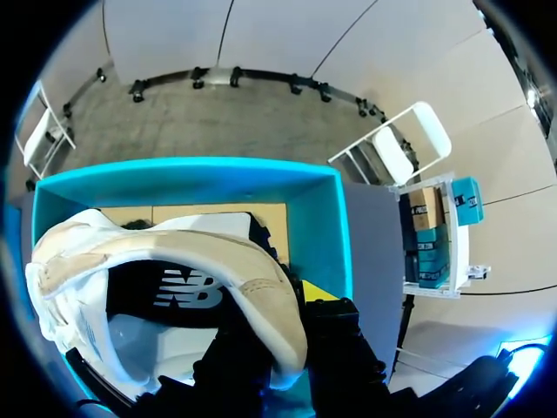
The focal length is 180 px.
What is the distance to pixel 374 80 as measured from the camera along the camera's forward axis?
50.80 inches

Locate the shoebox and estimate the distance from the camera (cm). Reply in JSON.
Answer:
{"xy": [318, 219], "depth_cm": 20.4}

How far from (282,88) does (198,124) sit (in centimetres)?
79.3

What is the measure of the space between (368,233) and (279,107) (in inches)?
50.47

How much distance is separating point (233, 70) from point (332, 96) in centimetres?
97.6

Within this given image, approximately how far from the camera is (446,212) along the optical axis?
1.072m

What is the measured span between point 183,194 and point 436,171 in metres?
2.193

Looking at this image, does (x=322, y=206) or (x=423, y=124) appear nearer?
(x=322, y=206)

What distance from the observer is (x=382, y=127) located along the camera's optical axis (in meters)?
1.050

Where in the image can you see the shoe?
(175, 252)

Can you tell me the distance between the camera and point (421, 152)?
1714mm

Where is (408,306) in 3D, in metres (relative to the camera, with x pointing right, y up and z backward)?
(1.179, -0.917, -1.382)

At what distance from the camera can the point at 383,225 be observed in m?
0.391

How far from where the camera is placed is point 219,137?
3.440 feet

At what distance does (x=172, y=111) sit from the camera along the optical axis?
93.5cm

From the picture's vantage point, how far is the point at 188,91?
0.995 metres

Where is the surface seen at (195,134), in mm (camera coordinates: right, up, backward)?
(-612, 513, -987)

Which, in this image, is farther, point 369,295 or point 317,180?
point 369,295

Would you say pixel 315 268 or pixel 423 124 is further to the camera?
pixel 423 124
